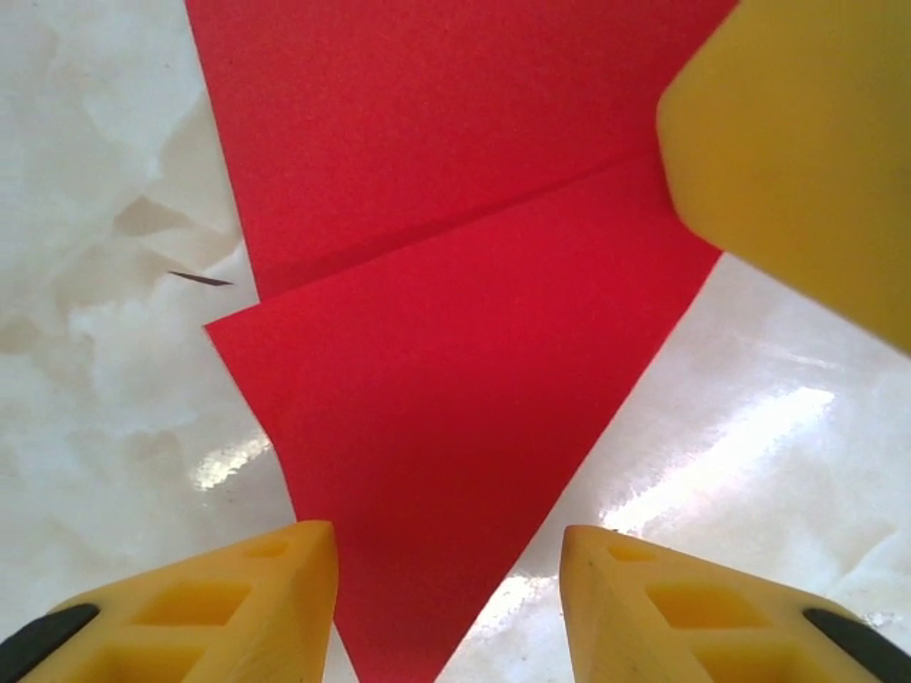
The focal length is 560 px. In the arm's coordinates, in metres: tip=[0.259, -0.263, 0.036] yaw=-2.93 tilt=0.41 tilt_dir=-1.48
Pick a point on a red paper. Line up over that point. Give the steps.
Red paper: pixel (432, 387)
Going straight down, the gripper lands at: (445, 505)
Error right in the image ~ -0.003 m
Error up in the image ~ 0.025 m
Image right, in the arm's axes = (cos(yaw), sin(yaw)) = (cos(-2.93), sin(-2.93)) = (-0.978, -0.210)
Image up, in the arm's axes = (-sin(yaw), cos(yaw)) = (0.210, -0.978)
Move = error right * image right + error up * image up = -0.003 * (-0.978, -0.210) + 0.025 * (0.210, -0.978) = (0.008, -0.024) m
Target = tip + move = (0.259, -0.263) + (0.008, -0.024) = (0.267, -0.287) m
Distance to move = sqrt(0.008**2 + (-0.024)**2) = 0.025 m
Already lined up (within 0.02 m)? 0.025 >= 0.02, so no
